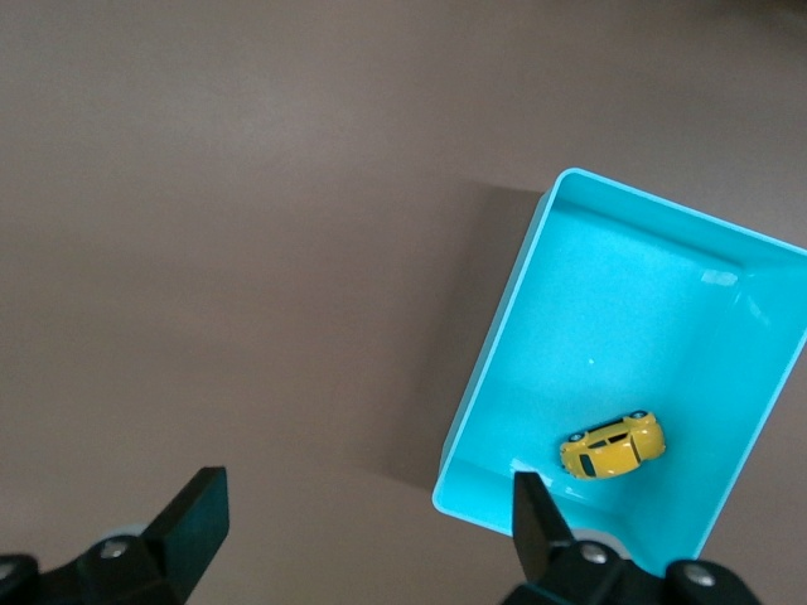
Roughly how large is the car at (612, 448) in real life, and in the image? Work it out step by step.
Real size ≈ 10.2 cm
Edges: (565, 466), (661, 430)
Apparent size = √((661 - 565)² + (466 - 430)²) = 103 px
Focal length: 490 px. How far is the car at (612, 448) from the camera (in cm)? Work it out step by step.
Distance from the camera = focal length · real size / apparent size = 490 · 10.2 / 103 = 48.5 cm
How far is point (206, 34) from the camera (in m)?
0.488
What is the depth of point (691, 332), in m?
0.500
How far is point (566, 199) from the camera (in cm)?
48.7
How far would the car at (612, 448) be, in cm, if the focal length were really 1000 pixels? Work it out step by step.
Distance from the camera = focal length · real size / apparent size = 1000 · 10.2 / 103 = 99.0 cm
